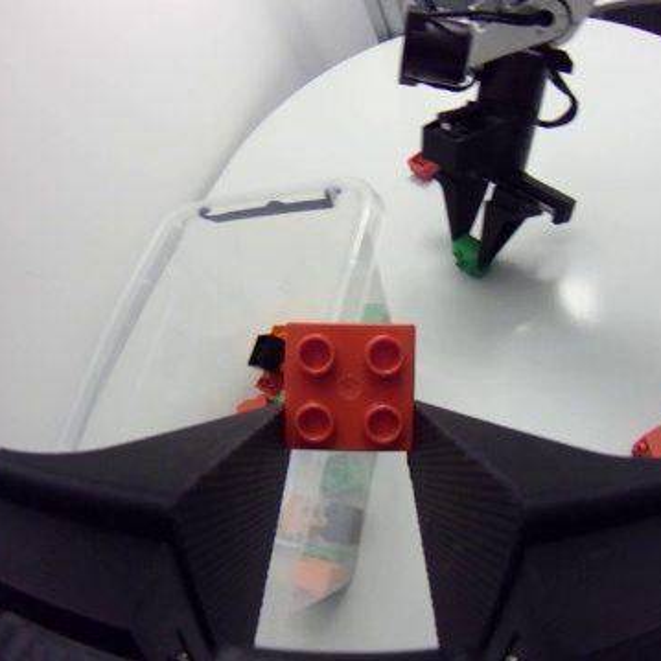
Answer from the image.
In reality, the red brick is 3.1 cm wide.
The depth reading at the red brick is 10.0 cm.
